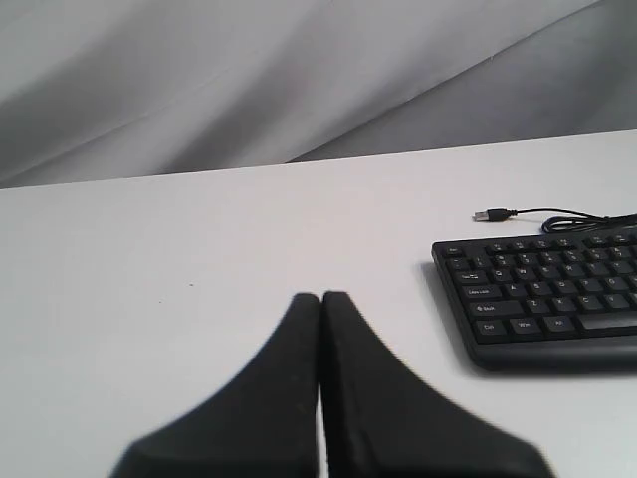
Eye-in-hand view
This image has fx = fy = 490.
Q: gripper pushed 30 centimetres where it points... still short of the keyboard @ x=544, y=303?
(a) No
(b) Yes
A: (a)
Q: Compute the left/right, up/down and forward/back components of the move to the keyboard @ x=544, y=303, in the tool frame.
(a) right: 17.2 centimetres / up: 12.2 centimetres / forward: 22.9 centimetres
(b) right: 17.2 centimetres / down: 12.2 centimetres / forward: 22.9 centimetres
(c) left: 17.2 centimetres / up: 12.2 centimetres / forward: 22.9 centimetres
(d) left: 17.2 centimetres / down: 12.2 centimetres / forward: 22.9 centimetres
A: (b)
